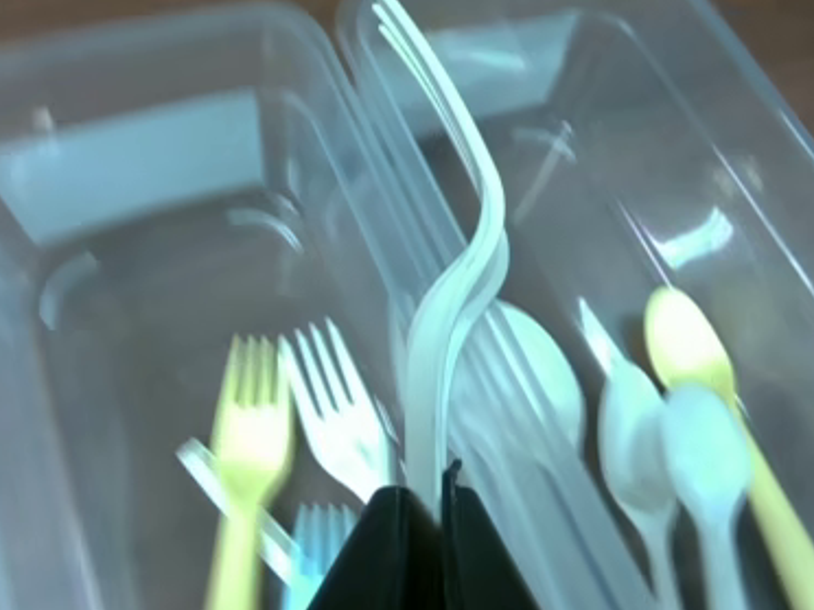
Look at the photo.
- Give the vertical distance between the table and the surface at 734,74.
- 0.0 centimetres.
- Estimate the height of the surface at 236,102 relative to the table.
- 6.2 centimetres.
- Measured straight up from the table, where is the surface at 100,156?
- 5.1 centimetres.
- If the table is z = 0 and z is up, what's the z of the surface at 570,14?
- 6.7 centimetres.
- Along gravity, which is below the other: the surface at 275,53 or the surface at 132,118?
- The surface at 132,118.
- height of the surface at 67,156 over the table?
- 5.6 centimetres.
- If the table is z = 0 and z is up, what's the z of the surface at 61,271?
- 0.0 centimetres.
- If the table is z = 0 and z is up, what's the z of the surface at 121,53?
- 9.5 centimetres.
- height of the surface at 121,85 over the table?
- 8.2 centimetres.
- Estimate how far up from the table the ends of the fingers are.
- 17.5 centimetres.
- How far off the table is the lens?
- 27.4 centimetres.
